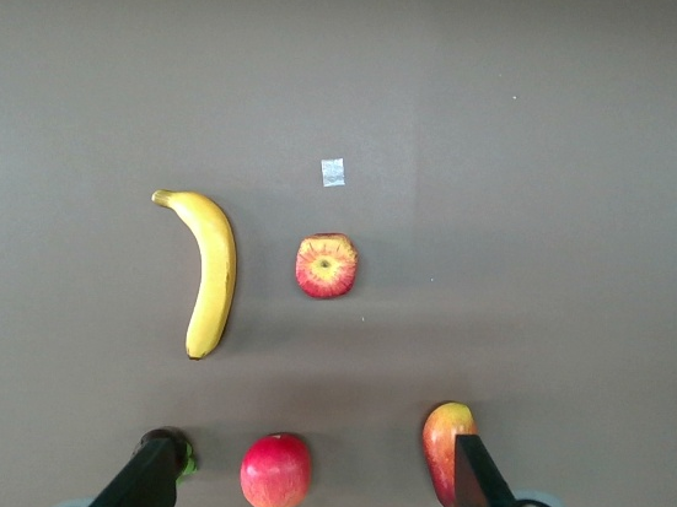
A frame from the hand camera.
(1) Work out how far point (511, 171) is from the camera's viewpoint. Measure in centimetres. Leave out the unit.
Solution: 52.7
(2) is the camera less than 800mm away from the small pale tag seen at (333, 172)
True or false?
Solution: true
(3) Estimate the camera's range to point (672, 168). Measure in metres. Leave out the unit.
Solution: 0.521
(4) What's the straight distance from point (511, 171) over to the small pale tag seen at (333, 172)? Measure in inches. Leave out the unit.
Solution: 7.8
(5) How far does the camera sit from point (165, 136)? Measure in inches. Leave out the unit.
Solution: 21.2
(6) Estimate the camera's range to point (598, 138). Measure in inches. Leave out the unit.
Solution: 20.6
